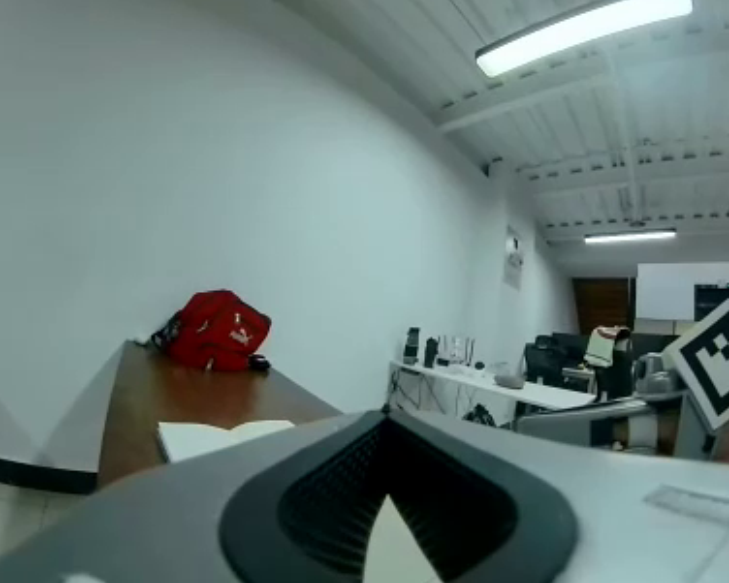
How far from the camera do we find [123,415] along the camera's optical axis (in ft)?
1.553

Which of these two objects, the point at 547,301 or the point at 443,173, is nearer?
the point at 443,173

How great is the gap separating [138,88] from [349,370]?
1.822 metres

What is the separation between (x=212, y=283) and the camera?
1222 mm

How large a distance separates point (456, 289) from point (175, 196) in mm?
2203

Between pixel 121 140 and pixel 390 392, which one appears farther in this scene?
pixel 390 392

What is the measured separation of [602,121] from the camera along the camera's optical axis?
1.863 m

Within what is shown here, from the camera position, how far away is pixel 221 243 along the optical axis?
1239mm

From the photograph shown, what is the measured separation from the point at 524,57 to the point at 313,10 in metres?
1.341

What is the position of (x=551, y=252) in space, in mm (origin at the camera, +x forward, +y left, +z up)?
(4344, -3117, 621)

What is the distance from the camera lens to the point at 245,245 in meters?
1.312

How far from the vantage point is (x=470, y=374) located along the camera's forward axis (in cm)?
174.8

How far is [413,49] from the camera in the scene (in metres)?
1.683

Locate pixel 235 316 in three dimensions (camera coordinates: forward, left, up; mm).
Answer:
(1095, 503, -102)

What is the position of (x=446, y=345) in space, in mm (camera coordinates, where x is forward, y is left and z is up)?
(2412, -695, -465)

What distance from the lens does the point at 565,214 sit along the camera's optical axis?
378.8 centimetres

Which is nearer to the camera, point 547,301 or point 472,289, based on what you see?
point 472,289

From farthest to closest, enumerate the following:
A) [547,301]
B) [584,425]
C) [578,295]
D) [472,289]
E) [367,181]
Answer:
[578,295] > [547,301] > [472,289] > [367,181] > [584,425]

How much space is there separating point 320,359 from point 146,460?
125.6 centimetres

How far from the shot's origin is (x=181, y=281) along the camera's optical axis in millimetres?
1135

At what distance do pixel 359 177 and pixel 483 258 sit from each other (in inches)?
63.80

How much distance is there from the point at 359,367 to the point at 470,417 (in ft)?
3.458

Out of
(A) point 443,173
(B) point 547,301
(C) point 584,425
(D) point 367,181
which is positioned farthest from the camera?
(B) point 547,301
